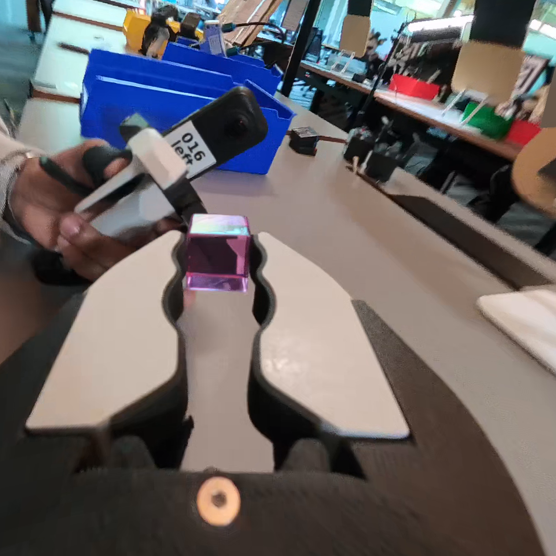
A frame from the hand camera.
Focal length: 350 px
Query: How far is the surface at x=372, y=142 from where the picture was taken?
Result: 76.2cm.
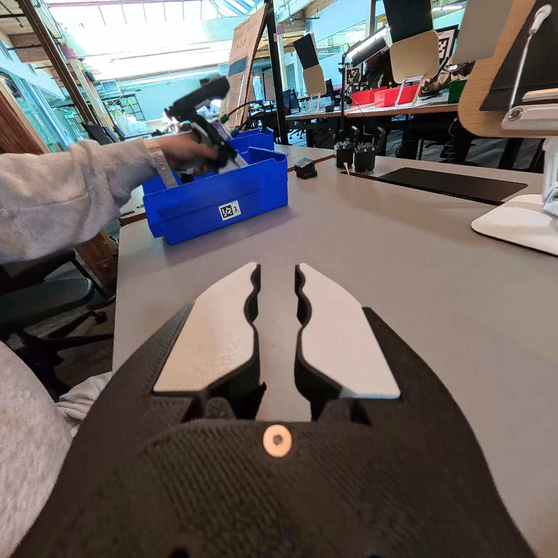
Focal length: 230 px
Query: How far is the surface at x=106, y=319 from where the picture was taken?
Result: 142.8cm.
